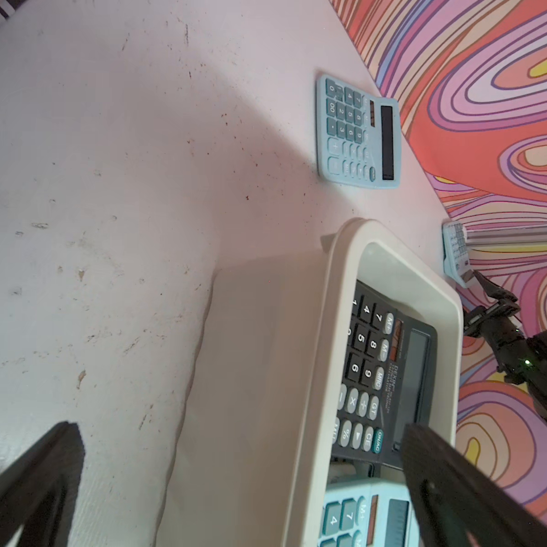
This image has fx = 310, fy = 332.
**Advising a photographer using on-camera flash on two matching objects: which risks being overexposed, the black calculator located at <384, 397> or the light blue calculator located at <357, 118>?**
The black calculator.

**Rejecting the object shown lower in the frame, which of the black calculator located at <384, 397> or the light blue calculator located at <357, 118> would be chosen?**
The light blue calculator.

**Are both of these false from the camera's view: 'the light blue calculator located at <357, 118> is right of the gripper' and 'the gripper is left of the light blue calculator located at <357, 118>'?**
No.

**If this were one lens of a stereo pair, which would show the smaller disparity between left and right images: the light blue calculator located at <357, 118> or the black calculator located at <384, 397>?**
The light blue calculator.

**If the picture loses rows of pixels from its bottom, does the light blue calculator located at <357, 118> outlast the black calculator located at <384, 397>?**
Yes.

